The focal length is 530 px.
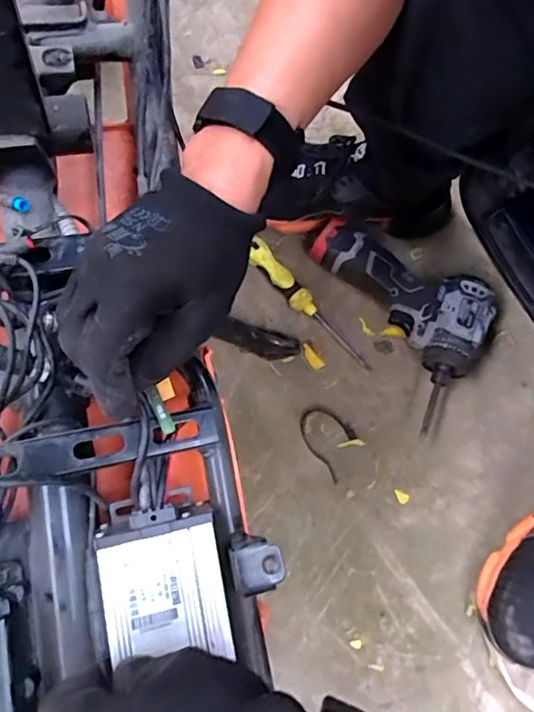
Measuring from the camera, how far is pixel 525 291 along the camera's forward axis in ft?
1.986

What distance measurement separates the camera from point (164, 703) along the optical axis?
226mm

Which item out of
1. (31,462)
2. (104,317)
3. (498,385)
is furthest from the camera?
(498,385)

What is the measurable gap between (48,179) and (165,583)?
0.275m

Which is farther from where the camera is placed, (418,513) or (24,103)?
(418,513)

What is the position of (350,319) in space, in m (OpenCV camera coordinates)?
(0.093, -0.048, 0.599)

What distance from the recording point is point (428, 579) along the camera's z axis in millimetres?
550

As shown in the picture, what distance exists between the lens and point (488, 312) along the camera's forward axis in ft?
1.836

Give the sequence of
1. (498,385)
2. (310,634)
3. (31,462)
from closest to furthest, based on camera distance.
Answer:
1. (31,462)
2. (310,634)
3. (498,385)

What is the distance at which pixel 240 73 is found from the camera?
285 millimetres

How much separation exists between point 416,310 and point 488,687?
14.03 inches

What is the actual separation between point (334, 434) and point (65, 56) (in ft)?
1.373

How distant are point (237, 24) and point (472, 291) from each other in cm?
47.5

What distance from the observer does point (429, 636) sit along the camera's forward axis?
1.771ft

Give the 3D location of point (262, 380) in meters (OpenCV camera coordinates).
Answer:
(-0.005, 0.019, 0.578)

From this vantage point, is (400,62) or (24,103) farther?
(400,62)

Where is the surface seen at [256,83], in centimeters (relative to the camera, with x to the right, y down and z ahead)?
(-0.6, -15.4, 27.9)

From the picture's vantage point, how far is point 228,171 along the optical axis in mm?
281

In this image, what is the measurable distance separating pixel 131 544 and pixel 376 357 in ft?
1.187

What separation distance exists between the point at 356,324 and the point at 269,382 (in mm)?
118

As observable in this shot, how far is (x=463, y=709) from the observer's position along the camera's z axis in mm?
529

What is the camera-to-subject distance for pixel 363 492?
1.839ft

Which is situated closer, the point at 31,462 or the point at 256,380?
the point at 31,462
